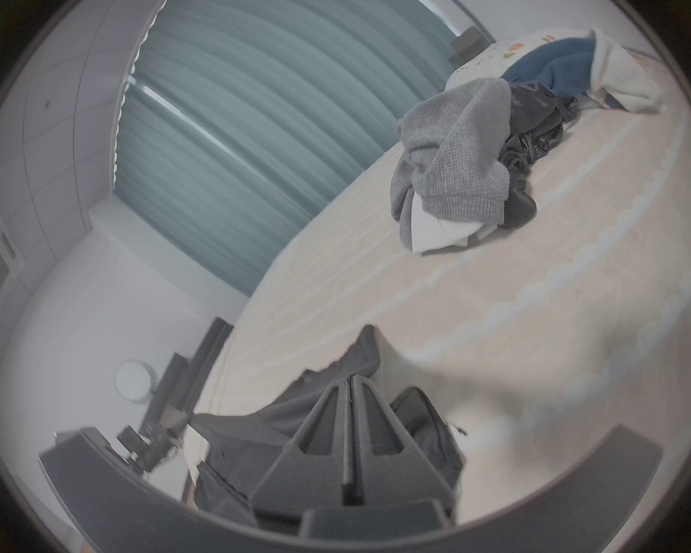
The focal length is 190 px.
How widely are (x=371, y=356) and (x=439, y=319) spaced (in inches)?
2.95

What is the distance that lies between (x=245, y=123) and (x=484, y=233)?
170.5cm

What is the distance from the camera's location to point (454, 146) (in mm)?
137

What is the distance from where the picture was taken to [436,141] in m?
0.161

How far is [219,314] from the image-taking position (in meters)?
2.152

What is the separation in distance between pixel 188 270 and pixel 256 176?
1.578 metres

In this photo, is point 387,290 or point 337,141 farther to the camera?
point 337,141

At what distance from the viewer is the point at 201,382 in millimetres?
1572

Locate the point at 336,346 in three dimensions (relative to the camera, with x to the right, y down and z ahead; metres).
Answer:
(-0.012, 0.094, 0.253)

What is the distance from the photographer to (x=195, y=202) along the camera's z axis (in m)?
1.621

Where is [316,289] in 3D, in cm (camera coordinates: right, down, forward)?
(-6.7, 3.0, 44.2)

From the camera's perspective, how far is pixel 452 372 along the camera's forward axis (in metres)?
0.127

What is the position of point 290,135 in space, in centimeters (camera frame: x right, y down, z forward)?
(-39.6, -101.7, 118.1)

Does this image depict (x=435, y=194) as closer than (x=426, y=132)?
Yes

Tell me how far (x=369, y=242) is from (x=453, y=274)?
21.5 centimetres

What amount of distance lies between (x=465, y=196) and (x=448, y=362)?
135 millimetres

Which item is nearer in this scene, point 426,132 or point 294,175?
point 426,132

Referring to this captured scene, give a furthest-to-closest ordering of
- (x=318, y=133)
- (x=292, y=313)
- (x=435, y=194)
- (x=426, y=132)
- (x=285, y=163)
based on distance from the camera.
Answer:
(x=285, y=163)
(x=318, y=133)
(x=292, y=313)
(x=426, y=132)
(x=435, y=194)

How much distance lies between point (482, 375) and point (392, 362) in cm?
8.4

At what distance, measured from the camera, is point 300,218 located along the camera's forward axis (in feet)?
5.373

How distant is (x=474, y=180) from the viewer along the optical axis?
0.129m

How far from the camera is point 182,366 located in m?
1.601

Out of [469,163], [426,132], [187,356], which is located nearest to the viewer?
[469,163]
